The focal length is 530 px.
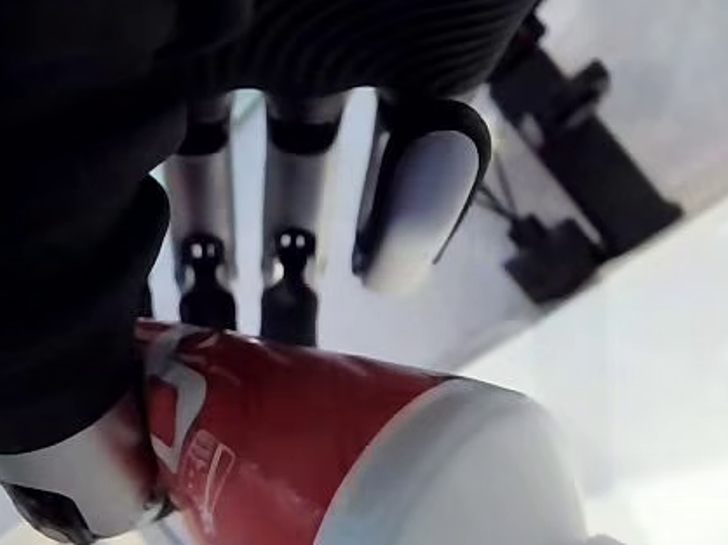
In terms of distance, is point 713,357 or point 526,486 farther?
point 713,357

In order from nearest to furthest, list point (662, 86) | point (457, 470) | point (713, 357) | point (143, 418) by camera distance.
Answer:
point (457, 470), point (143, 418), point (713, 357), point (662, 86)

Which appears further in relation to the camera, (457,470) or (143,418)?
(143,418)

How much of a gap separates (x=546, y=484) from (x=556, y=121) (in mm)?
436

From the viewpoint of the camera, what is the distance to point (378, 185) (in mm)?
101

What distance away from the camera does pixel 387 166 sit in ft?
0.317

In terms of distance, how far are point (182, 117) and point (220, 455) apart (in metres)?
0.046

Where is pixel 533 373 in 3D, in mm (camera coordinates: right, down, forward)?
(116, 70, 381)

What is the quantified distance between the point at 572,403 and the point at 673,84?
25.5cm

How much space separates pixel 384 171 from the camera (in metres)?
0.098

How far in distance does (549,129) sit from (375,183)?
0.395 meters

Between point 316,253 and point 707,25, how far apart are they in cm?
42.5

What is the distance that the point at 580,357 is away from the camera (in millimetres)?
370

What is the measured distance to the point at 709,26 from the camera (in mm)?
429

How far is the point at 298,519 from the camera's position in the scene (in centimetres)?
6.0

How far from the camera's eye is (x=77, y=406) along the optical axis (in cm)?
6.9

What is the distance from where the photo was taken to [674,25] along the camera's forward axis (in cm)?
43.4

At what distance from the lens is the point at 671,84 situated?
1.453ft

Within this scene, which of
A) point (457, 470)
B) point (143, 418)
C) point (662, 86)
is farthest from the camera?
point (662, 86)

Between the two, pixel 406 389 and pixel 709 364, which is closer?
pixel 406 389

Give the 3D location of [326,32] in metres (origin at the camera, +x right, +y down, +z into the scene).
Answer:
(-0.005, -0.031, 0.070)

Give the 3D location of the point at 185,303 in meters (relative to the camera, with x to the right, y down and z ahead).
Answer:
(-0.046, 0.008, 0.130)

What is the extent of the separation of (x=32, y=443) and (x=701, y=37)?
0.503m
